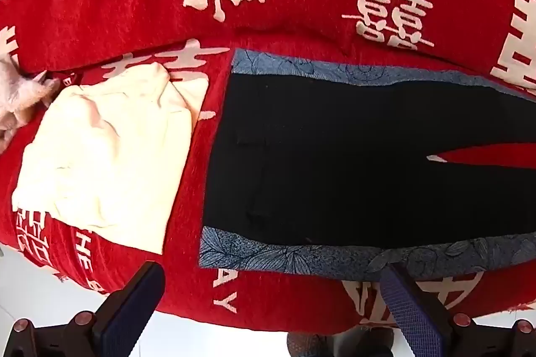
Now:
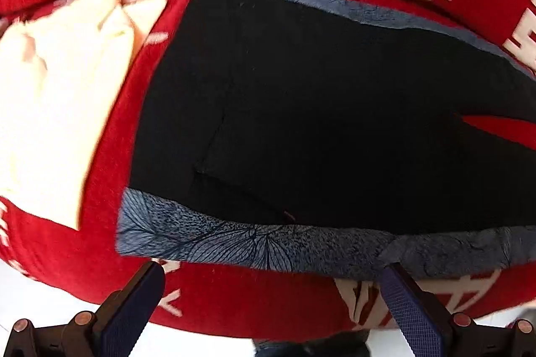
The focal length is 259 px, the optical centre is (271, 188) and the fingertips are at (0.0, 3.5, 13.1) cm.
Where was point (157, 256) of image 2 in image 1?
[225, 267]
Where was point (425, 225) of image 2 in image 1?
[412, 239]
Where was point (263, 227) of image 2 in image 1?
[291, 247]
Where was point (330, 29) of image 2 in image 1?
[336, 95]
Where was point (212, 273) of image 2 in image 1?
[259, 278]
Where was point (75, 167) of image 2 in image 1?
[158, 212]
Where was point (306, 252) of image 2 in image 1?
[318, 261]
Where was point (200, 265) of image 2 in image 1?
[252, 272]
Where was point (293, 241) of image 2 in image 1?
[310, 254]
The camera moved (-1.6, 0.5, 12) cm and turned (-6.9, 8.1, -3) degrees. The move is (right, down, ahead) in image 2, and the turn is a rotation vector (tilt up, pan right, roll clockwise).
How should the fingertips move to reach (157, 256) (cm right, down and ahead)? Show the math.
Same point in image 1: (225, 267)
Lens distortion: too large to triangulate
Depth by eye ≈ 17.1 cm
Right of the camera ≈ -8.3 cm
Down from the camera ≈ 5.0 cm
From the fingertips = (right, down, depth) - fingertips = (-8.3, 5.0, 17.1) - (0.0, 3.5, 13.1) = (-8.3, 1.5, 4.0) cm
Between the fingers? no
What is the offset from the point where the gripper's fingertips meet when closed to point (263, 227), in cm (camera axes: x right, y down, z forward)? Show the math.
Same point in image 1: (291, 247)
Lens distortion: too large to triangulate
Depth by eye ≈ 19.1 cm
Right of the camera = (x - centre x) × depth / focal length = (263 - 271) × 19.1 / 259 = -0.6 cm
Down from the camera = (y - centre y) × depth / focal length = (227 - 188) × 19.1 / 259 = 2.9 cm
From the fingertips = (right, down, depth) - fingertips = (-0.6, 2.9, 19.1) - (0.0, 3.5, 13.1) = (-0.6, -0.6, 6.0) cm
Between the fingers? no
